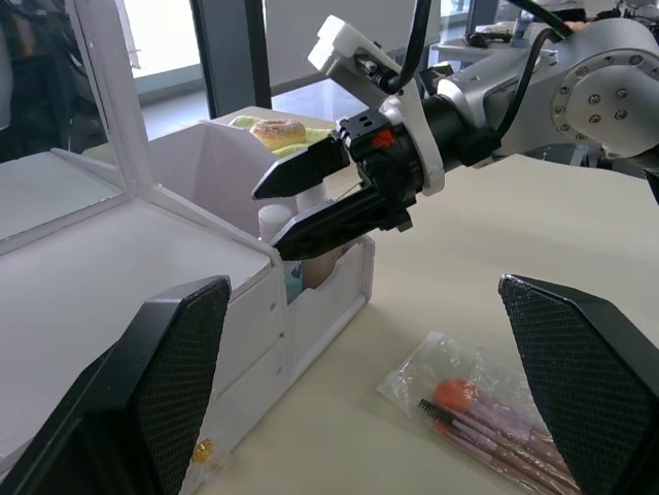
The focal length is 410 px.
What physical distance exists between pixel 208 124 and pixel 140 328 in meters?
0.325

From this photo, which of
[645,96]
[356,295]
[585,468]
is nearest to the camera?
[585,468]

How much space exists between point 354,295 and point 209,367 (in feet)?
0.856

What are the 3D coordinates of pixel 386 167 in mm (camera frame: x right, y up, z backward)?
(33, 44, -224)

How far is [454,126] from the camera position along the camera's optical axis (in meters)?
0.243

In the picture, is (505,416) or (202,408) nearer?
(202,408)

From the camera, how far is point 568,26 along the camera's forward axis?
0.231 m

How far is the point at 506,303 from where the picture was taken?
96 millimetres

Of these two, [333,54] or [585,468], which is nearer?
[585,468]

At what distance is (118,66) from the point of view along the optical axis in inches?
8.94

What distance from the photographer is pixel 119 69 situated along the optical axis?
0.749ft

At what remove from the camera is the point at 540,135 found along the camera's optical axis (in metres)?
0.240

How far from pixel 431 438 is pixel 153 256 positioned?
8.03 inches

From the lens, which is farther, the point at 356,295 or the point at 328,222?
the point at 356,295

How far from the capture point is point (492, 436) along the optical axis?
0.837ft

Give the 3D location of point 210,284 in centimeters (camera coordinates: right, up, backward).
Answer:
(-2.6, -0.8, -9.2)

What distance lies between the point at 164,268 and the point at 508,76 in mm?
222

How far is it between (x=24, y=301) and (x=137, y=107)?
0.123 m

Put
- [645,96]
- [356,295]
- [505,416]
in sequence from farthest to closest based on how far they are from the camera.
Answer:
[356,295] > [505,416] > [645,96]

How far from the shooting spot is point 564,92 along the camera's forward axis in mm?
221

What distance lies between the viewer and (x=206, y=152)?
1.195 feet

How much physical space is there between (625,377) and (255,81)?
1.123 m

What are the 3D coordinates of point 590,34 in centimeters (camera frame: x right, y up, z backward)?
(14.4, 11.6, -21.9)
